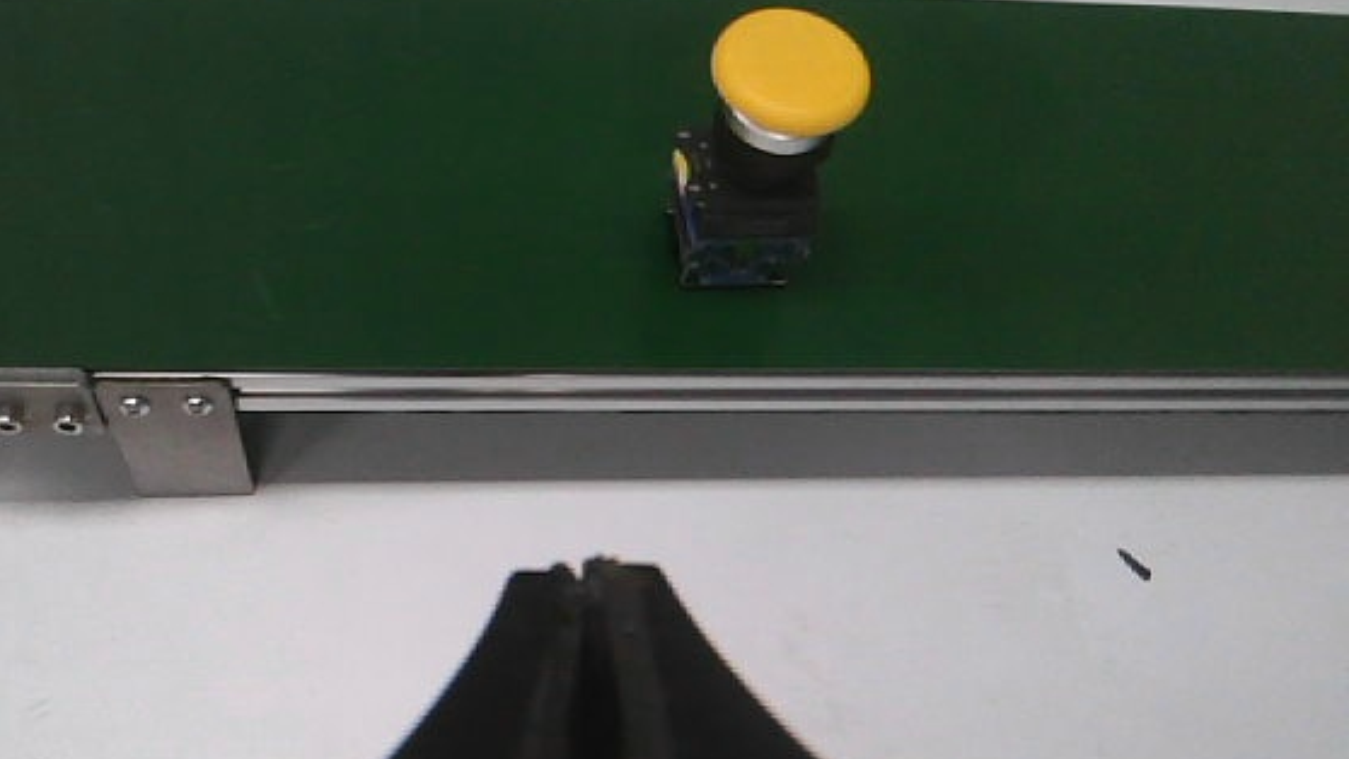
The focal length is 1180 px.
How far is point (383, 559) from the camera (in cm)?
35.8
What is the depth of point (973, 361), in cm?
33.5
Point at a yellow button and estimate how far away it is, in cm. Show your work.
Location: (786, 66)
Edge pixels: (719, 36), (862, 107)
Span in the image = √((862 - 719)² + (107 - 36)²) = 160 px
Actual span ≈ 3.9 cm
Distance from the camera = focal length · actual span / span in the image = 1180 · 3.9 / 160 = 28.8 cm
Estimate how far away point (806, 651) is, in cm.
36.0
